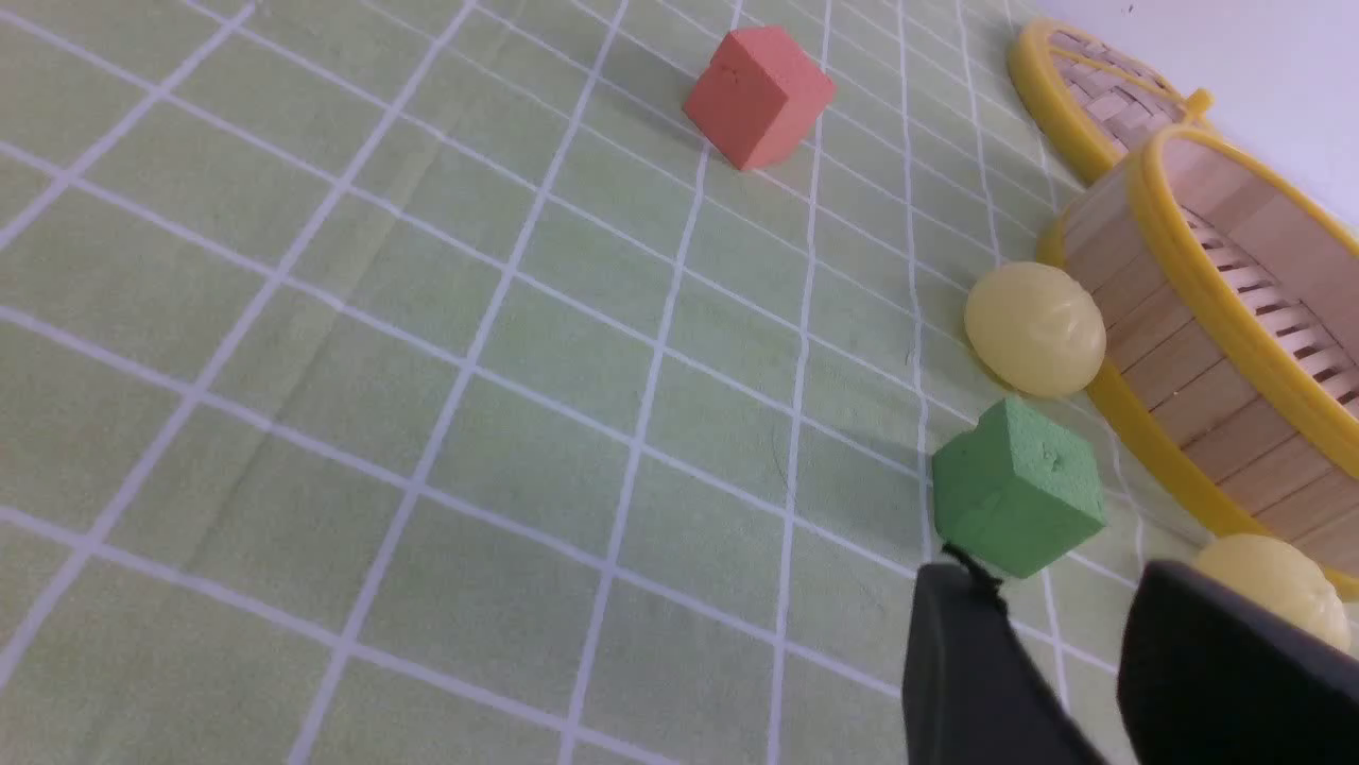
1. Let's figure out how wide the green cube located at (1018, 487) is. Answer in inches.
2.1 in
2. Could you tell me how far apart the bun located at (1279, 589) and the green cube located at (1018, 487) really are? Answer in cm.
10.8 cm
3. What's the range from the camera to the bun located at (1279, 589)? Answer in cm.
30.8 cm
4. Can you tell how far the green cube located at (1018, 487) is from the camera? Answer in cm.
27.3 cm
